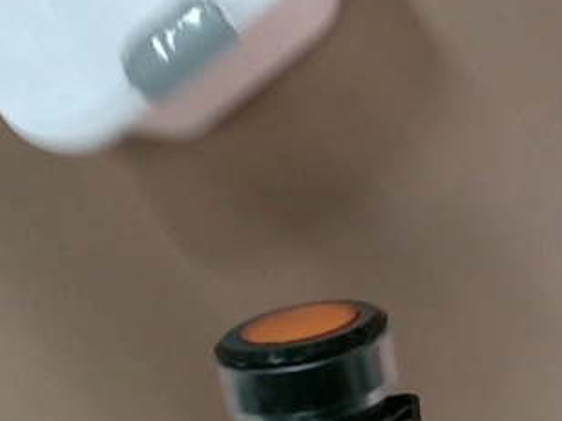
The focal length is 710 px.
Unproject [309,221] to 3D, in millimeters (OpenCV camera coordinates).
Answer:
(22, 8, 538)

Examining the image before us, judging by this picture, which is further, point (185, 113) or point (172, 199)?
point (172, 199)

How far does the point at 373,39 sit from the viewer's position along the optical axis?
0.53 meters

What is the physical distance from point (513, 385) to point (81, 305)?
0.36 metres

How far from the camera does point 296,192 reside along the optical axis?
54.3cm

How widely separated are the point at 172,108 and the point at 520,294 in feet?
0.88

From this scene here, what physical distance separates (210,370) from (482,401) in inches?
8.35

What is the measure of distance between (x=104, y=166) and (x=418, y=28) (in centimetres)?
28.0

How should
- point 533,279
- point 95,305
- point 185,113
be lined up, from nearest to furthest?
point 533,279 → point 185,113 → point 95,305

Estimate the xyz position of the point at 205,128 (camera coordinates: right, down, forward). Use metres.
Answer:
(-0.058, -0.064, 0.573)

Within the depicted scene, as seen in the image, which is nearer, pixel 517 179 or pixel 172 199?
pixel 517 179

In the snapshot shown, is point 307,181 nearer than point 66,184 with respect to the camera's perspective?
Yes

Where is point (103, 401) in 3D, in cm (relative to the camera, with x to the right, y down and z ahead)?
(-14.4, 15.7, 59.9)

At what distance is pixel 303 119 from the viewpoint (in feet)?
1.78

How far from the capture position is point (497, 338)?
479 mm

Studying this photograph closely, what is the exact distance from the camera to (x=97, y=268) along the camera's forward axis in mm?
607

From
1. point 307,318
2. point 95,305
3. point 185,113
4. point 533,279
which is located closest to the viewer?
point 307,318

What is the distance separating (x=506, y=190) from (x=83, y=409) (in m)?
0.39

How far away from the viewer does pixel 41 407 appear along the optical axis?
2.038 ft

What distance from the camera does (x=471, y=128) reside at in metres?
0.49

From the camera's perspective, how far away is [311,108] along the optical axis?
542 mm

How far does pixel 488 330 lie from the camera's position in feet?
1.58

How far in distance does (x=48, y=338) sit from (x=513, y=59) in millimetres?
439
